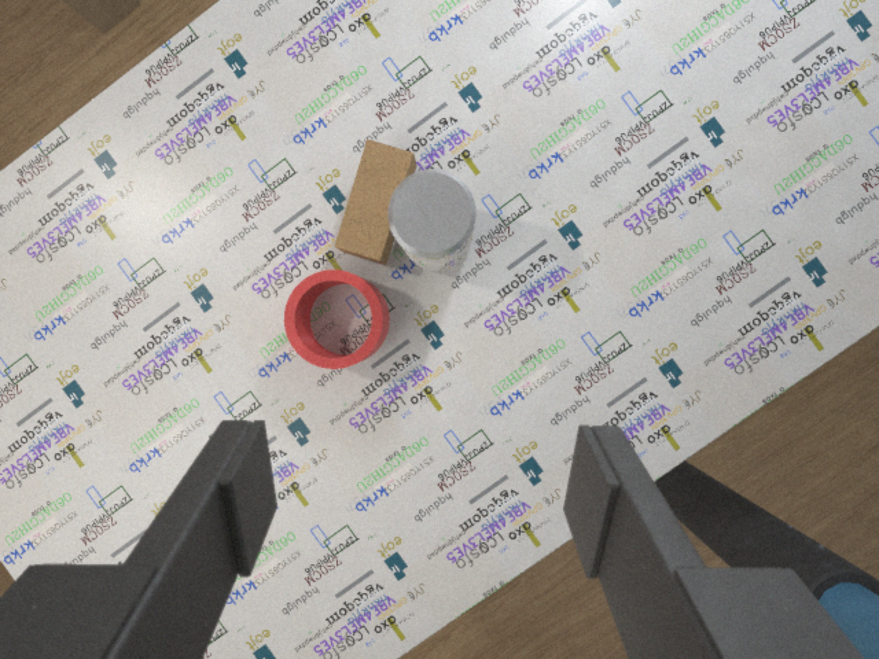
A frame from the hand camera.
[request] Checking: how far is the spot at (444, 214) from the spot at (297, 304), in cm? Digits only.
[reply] 17.3
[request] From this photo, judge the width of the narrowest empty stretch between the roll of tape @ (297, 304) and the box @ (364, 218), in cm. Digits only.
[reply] 2.0
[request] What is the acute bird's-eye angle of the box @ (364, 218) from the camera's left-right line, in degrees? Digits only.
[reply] 73
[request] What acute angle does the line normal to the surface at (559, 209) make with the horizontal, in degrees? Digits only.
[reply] 90
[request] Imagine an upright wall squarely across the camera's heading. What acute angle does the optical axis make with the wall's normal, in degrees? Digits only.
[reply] 88
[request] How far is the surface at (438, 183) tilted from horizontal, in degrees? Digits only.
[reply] 0
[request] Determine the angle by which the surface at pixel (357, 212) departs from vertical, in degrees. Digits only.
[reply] 90
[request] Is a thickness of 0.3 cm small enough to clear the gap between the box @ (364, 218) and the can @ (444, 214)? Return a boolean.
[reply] True
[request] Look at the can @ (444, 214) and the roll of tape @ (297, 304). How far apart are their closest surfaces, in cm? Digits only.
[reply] 4.7
